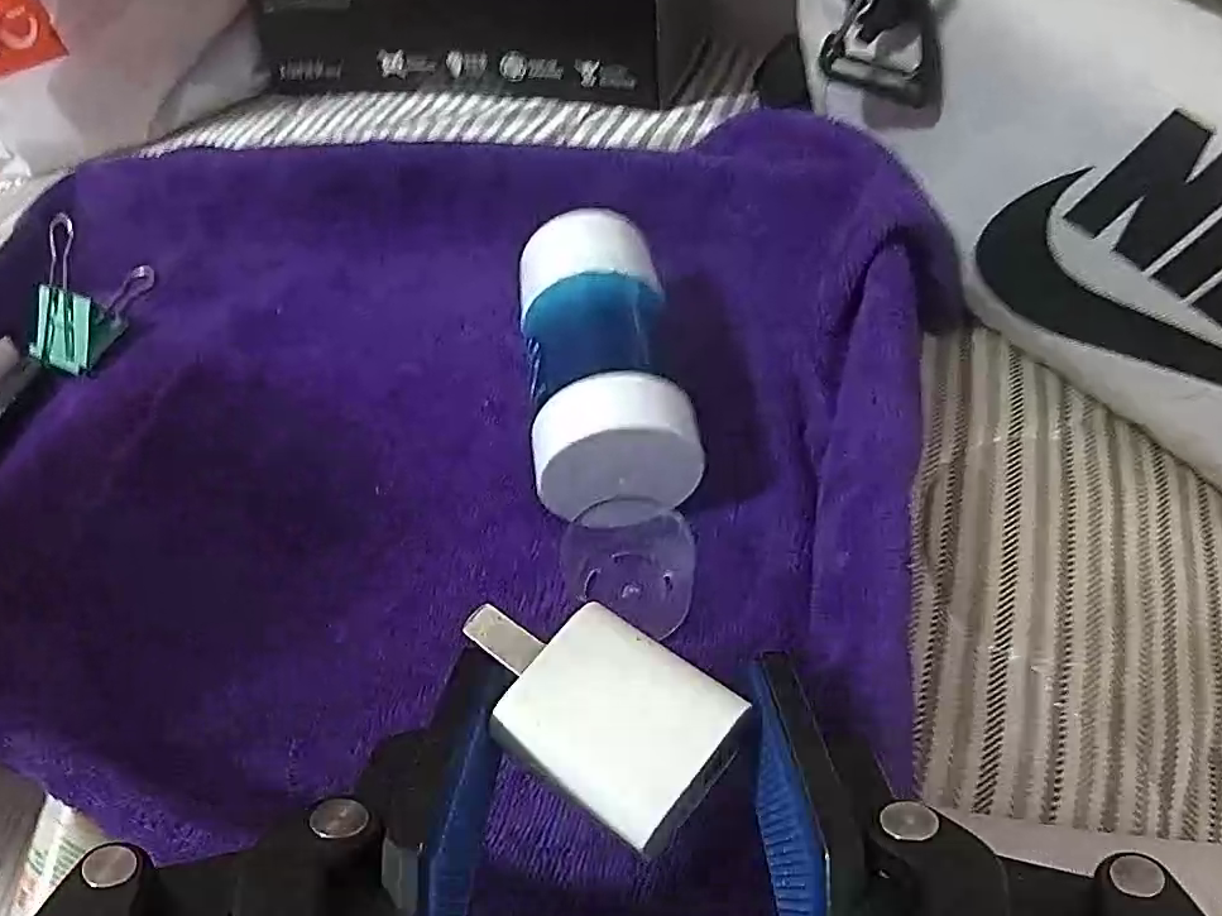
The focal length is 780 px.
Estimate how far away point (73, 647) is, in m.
0.164
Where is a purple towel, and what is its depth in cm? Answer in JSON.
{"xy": [226, 559], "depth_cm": 17.9}
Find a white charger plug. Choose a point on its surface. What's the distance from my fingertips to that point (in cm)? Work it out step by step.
Where the fingertips would meet: pixel (632, 688), depth ≈ 12.9 cm
White charger plug: pixel (612, 718), depth ≈ 10.2 cm
Forward = object depth - fingertip depth = 10.2 - 12.9 = -2.7 cm
Right of the fingertips ≈ -0.3 cm
Down from the fingertips ≈ -0.3 cm
Total distance = sqrt(forward^2 + right^2 + down^2) = sqrt((-2.7)^2 + (-0.3)^2 + (-0.3)^2) = 2.7 cm
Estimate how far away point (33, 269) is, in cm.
24.1
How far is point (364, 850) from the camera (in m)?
0.074
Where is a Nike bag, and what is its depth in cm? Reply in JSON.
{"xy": [1103, 96], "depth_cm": 13.9}
